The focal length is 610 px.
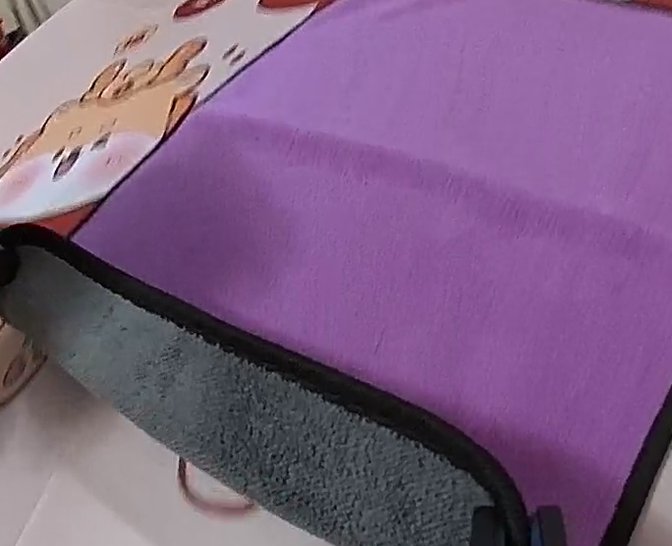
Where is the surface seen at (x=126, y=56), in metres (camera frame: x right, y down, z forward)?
(-0.181, -0.177, 0.452)

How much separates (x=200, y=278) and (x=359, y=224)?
0.232 ft

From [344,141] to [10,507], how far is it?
0.221 metres

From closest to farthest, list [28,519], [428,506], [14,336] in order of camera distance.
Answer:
[428,506]
[28,519]
[14,336]

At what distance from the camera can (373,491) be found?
13.7cm

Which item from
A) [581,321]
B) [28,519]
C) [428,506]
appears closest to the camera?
[428,506]

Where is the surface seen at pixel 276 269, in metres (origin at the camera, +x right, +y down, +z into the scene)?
(-0.024, -0.002, 0.242)

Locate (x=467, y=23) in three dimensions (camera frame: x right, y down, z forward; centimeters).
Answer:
(6.7, -14.8, 32.5)

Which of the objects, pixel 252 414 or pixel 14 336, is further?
pixel 14 336

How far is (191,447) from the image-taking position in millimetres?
169

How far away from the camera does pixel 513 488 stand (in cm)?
11.2

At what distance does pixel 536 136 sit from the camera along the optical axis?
0.813ft

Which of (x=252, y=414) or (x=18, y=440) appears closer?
(x=252, y=414)

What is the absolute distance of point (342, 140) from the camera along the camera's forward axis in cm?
28.1

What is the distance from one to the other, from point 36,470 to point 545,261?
0.224 metres

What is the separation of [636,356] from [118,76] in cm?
41.4

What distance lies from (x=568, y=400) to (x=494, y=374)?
0.025m

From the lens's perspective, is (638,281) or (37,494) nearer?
(638,281)

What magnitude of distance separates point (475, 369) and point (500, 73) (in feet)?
0.549

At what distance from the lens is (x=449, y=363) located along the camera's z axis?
0.631 feet

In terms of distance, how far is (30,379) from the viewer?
25.9cm

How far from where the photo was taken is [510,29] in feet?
1.015

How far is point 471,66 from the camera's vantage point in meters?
0.294
